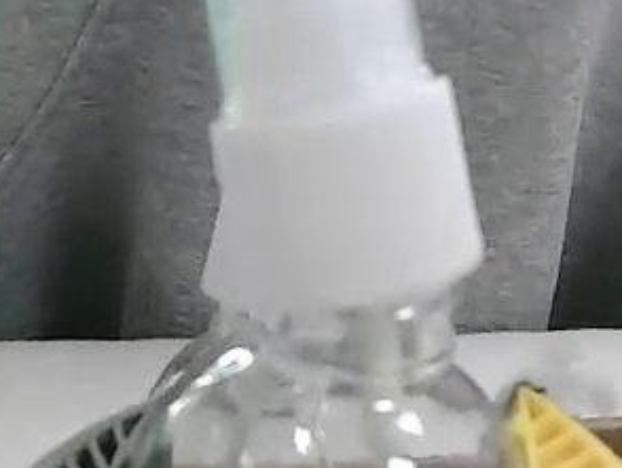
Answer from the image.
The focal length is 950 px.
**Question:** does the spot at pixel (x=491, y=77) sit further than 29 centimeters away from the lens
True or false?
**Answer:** True

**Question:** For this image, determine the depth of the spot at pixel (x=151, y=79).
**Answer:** About 36.8 centimeters

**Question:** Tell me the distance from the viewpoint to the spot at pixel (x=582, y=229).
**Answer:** About 43.4 centimeters

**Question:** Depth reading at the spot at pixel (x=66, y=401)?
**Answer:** About 32.9 centimeters

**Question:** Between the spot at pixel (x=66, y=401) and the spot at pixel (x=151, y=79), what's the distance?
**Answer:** About 12.6 centimeters

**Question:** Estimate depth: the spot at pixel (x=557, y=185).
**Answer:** About 38.4 centimeters

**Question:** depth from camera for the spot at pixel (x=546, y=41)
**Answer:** About 35.9 centimeters

